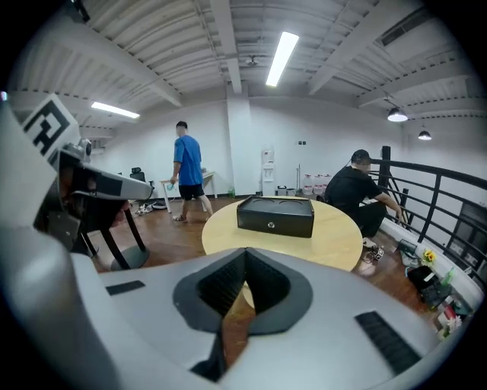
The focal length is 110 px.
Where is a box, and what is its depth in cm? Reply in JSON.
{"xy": [276, 215], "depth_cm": 32.6}
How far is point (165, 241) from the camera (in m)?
1.375
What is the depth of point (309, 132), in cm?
254.3
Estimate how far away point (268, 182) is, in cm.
269.5
